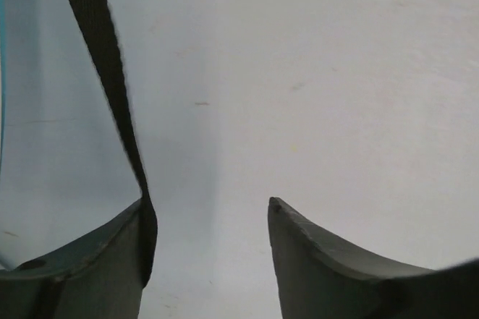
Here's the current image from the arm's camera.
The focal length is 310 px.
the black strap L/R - left
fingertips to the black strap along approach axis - 134 millimetres
